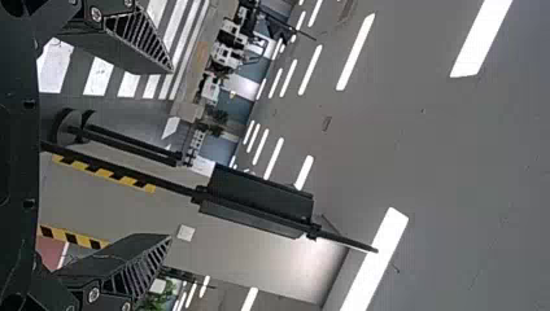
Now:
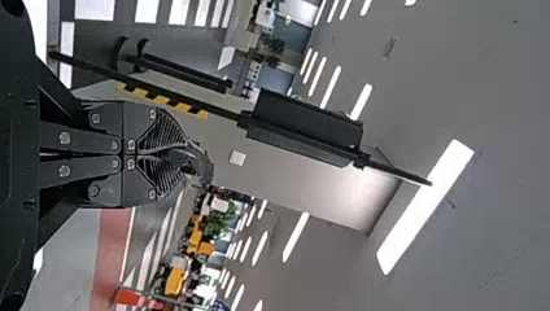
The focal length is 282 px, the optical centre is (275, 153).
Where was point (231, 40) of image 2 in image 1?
[177, 111]
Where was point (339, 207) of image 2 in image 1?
[291, 280]
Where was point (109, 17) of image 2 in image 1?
[57, 90]
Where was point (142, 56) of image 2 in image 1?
[85, 127]
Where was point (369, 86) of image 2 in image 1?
[310, 157]
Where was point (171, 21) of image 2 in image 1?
[120, 94]
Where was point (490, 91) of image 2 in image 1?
[413, 164]
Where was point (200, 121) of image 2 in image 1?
[146, 195]
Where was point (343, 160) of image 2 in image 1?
[296, 231]
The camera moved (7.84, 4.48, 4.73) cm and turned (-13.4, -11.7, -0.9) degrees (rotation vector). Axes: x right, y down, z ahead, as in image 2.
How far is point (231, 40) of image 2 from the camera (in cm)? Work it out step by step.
Same point in image 1: (177, 111)
Lens distortion: small
Without the rotation = (177, 111) rotated by (13.4, 11.7, 0.9) degrees = (235, 42)
Shift in x = 235 - 231 = 4 px, too small to triangulate
Depth ≈ 643.6 cm
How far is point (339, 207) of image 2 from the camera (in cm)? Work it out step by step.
Same point in image 1: (291, 280)
Lens distortion: small
Without the rotation = (291, 280) rotated by (13.4, 11.7, 0.9) degrees = (346, 210)
Shift in x = 346 - 339 = 7 px, too small to triangulate
Depth ≈ 272.2 cm
